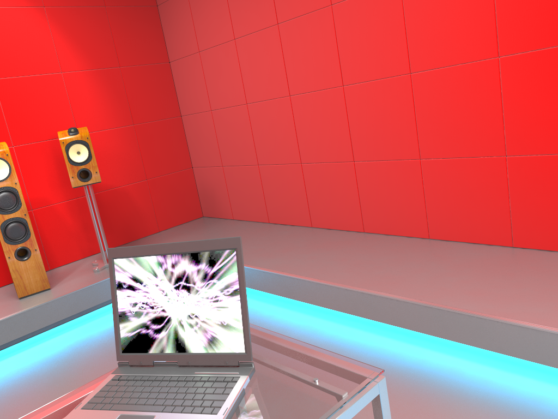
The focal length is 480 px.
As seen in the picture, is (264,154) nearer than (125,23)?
Yes

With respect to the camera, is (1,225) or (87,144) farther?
(87,144)

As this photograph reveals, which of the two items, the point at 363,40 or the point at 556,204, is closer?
the point at 556,204

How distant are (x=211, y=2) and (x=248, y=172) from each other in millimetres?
1382

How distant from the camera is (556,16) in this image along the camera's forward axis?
85.6 inches

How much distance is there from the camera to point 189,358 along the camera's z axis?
3.46ft

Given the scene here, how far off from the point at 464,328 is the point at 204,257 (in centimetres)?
143

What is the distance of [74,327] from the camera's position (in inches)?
129

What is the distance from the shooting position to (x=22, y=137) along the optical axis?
369 cm

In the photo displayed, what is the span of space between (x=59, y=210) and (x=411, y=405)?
3.13 metres

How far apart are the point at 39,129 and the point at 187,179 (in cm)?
139

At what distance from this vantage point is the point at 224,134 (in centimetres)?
420

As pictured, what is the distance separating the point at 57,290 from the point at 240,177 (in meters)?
1.70

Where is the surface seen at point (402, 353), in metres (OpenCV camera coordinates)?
(0.58, 0.67, 2.26)

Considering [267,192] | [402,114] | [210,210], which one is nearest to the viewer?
[402,114]

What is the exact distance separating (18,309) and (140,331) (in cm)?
240

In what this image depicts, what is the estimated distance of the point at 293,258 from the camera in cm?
308

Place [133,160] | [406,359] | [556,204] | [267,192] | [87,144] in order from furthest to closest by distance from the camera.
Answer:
1. [133,160]
2. [267,192]
3. [87,144]
4. [556,204]
5. [406,359]

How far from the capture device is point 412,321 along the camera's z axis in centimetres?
223

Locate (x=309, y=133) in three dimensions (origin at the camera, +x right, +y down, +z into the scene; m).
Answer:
(0.22, -0.55, 3.47)

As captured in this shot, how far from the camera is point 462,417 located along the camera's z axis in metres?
1.78

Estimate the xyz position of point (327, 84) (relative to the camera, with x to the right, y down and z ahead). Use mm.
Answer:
(322, -832, 3229)

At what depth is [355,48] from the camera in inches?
118
